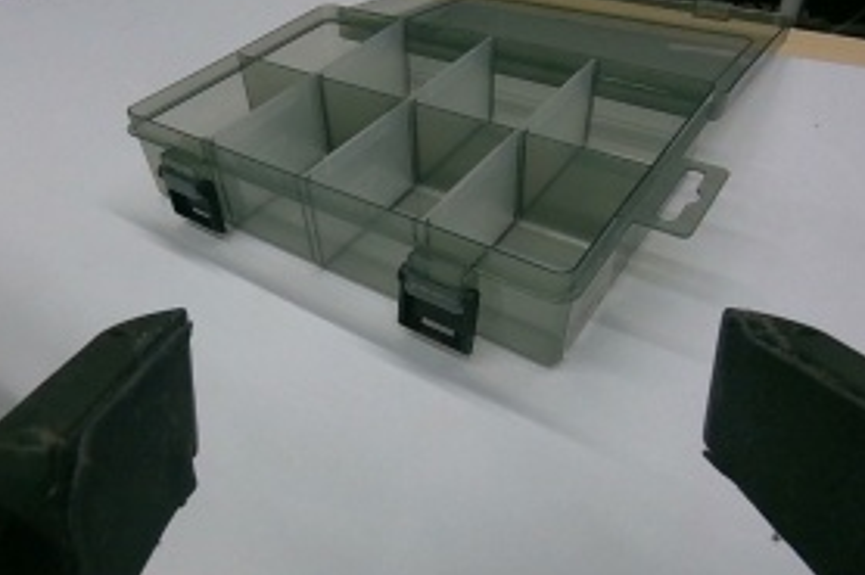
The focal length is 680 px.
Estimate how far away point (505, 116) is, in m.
0.318
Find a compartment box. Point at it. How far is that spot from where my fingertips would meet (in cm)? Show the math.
Where the fingertips would meet: at (447, 343), depth ≈ 11.2 cm
Compartment box: at (437, 138), depth ≈ 26.6 cm
Forward = object depth - fingertip depth = 26.6 - 11.2 = 15.4 cm
Right of the fingertips ≈ 0.8 cm
Down from the fingertips ≈ -7.2 cm
Total distance = √(forward² + right² + down²) = √(15.4² + 0.8² + (-7.2)²) = 17.0 cm
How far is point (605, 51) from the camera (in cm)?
36.9
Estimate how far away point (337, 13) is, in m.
0.344
